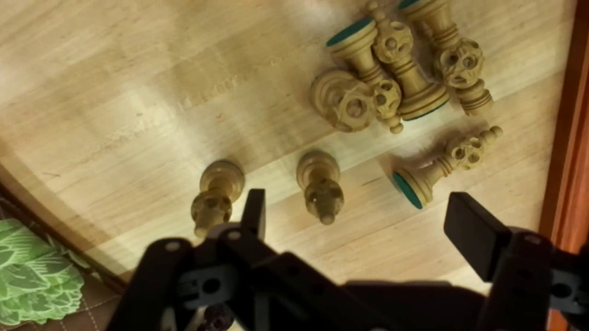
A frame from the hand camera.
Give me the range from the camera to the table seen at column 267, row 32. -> roughly 195 millimetres
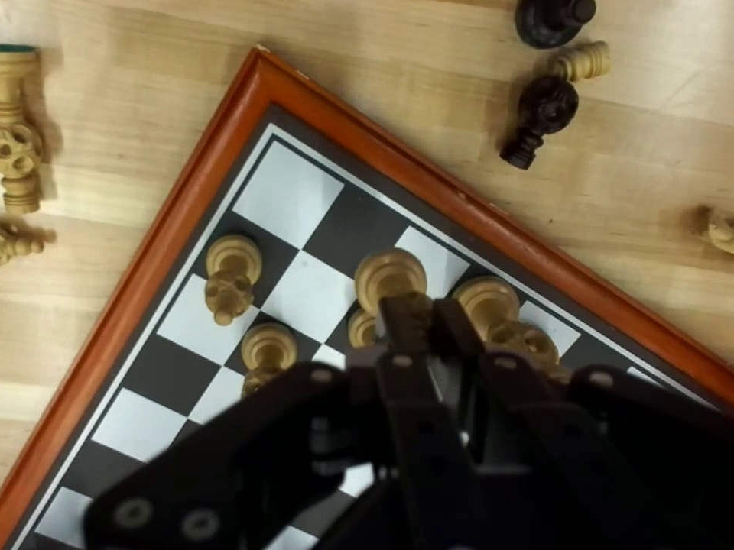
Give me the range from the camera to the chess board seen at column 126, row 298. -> roughly 282 millimetres
